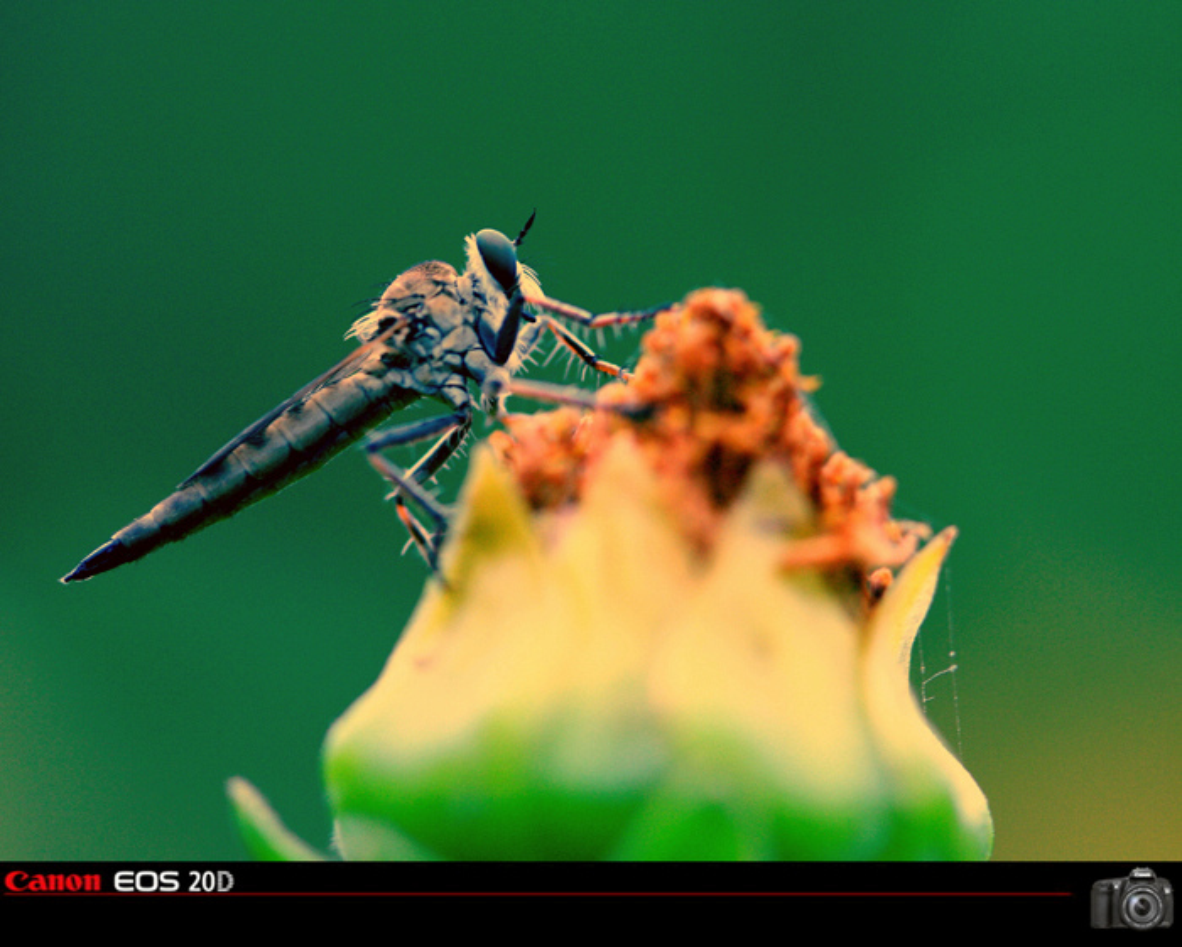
Is the orange flower cluster at (720,441) at less than 0.093 m from the camera?
Yes.
How far from the camera would you say the spot at pixel (671,458) is (meters)?
Around 0.046 m.
depth of the spot at pixel (608,718)
(Unit: meters)
About 0.044 m.
Determine the distance from the spot at pixel (539,654) to the spot at pixel (671,458). (Unit: meters)
About 0.007 m apart.
Give an estimate of the distance between the spot at pixel (679,649) and the orange flower cluster at (720,441). (Unit: meters)
About 0.007 m, straight-line.
So how far away from us is the spot at pixel (539,654) in this picture (meters)?
Looks like 0.044 m.
